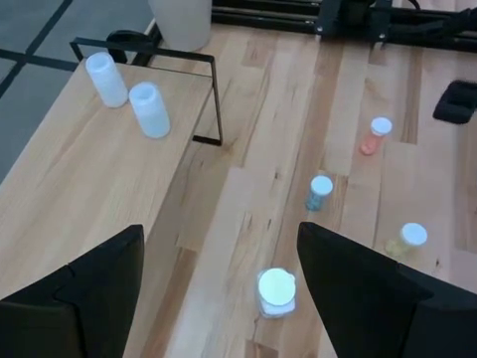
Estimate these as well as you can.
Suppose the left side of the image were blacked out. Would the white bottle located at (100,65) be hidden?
yes

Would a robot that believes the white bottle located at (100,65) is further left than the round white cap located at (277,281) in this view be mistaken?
no

